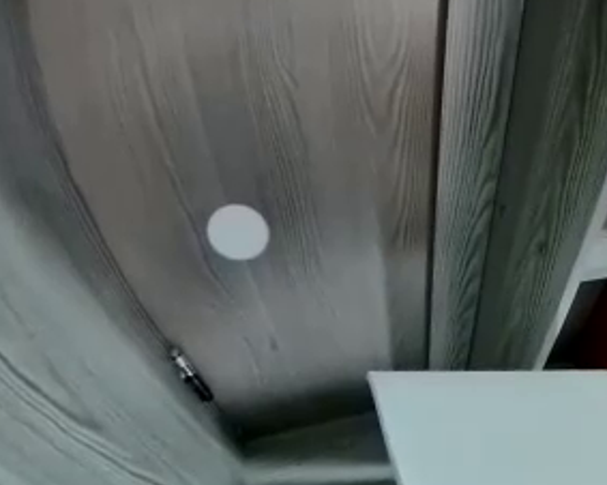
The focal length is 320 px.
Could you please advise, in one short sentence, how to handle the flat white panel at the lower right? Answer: Please approach its edges and pointed corner gently to avoid bumping or chipping them.
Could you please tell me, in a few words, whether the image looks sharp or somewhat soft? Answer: Somewhat soft and slightly blurry.
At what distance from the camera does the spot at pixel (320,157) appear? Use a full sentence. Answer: The spot at pixel (320,157) is at a depth of 265 mm.
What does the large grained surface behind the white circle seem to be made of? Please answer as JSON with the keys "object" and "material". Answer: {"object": "large grained surface", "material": "wood or wood-effect laminate"}
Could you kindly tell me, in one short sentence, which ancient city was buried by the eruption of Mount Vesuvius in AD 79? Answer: Pompeii was buried by that eruption, along with nearby towns such as Herculaneum.
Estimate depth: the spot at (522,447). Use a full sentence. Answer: The spot at (522,447) appears at a camera distance of 79 mm.
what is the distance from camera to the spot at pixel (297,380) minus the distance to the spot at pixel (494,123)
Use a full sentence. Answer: Behind the spot at pixel (494,123), at a greater camera distance, sits the spot at pixel (297,380), by 159 mm.
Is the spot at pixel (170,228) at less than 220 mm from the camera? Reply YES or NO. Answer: NO.
